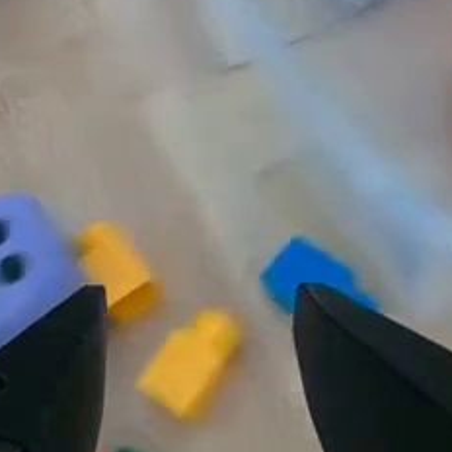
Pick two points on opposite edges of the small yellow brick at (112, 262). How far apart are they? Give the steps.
Physical size ≈ 6.1 cm
Edge pixels: (91, 225), (143, 315)
Size in the image = √((143 − 91)² + (315 − 225)²) = 104 px
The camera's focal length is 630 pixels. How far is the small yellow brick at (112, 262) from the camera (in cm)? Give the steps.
Distance from the camera = focal length × physical size ÷ size in the image = 630 × 6.1 ÷ 104 = 37.0 cm
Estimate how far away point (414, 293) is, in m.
0.344
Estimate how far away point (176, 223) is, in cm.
40.3
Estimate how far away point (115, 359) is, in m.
0.371
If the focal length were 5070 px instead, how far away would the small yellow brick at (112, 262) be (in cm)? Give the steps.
Distance from the camera = focal length × physical size ÷ size in the image = 5070 × 6.1 ÷ 104 = 297.4 cm
